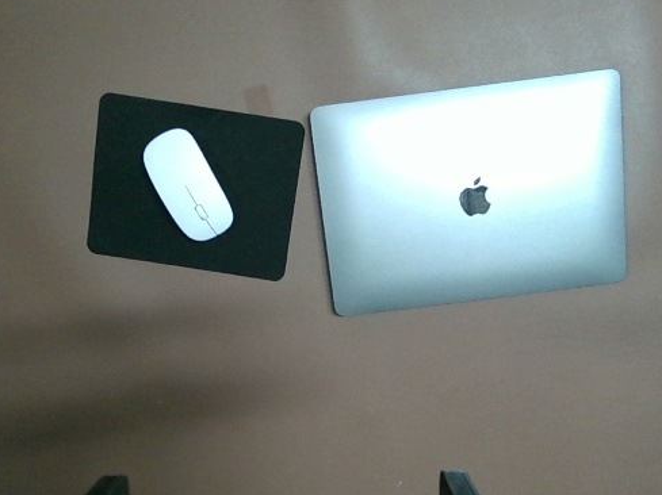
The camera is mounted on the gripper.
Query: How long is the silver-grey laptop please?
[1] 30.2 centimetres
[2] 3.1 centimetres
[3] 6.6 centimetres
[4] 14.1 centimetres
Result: 1
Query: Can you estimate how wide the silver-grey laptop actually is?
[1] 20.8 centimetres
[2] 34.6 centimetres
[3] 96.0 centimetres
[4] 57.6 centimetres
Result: 1
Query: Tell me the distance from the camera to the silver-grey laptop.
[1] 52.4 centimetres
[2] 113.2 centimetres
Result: 1
